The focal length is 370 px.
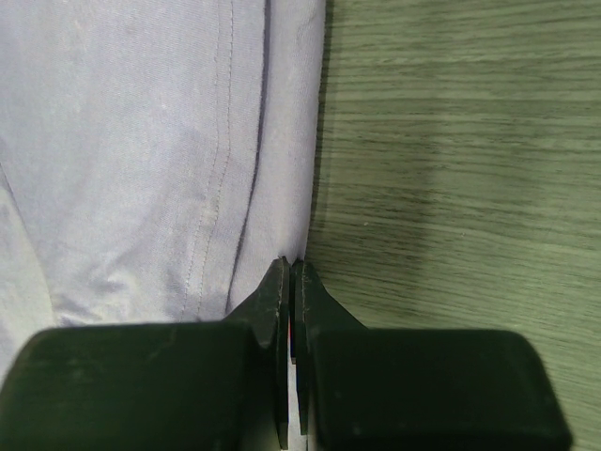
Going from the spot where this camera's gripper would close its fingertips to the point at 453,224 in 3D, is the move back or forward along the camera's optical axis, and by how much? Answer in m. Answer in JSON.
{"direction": "back", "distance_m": 0.025}

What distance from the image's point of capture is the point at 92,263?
0.610ft

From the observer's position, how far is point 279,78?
0.433ft

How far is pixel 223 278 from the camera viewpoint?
0.162m

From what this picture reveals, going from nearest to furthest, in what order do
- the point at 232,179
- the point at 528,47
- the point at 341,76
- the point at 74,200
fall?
the point at 528,47, the point at 341,76, the point at 232,179, the point at 74,200

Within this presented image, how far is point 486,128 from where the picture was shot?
0.114 m

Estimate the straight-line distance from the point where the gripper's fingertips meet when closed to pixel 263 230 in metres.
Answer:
0.020

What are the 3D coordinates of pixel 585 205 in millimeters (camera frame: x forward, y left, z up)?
(109, -85, 6)

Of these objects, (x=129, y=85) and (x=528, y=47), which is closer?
(x=528, y=47)

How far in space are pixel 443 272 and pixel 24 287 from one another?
22.8 centimetres

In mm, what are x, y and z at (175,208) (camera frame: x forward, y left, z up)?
(161, 56, 7)

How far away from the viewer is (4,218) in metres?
0.204

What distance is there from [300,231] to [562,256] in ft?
0.287

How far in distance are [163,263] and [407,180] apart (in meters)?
0.114

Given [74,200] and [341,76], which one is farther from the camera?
[74,200]

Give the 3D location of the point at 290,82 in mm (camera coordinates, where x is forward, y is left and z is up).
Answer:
(130, 4, 51)

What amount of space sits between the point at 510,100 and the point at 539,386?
10.4 centimetres

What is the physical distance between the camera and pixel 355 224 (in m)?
0.137

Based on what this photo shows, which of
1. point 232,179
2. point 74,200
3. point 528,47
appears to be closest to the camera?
point 528,47

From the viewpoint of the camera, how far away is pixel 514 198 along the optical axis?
11.6 centimetres

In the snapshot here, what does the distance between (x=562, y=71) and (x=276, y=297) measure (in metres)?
0.104

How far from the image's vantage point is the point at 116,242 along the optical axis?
17.7 cm

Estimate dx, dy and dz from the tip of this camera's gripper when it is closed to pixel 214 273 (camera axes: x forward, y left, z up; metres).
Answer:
(0.013, 0.036, -0.004)

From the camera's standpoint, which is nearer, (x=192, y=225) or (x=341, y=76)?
(x=341, y=76)

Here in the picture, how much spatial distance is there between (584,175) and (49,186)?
227mm

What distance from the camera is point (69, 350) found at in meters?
0.033

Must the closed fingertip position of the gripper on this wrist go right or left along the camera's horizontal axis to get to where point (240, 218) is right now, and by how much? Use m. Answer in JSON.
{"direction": "left", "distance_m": 0.022}
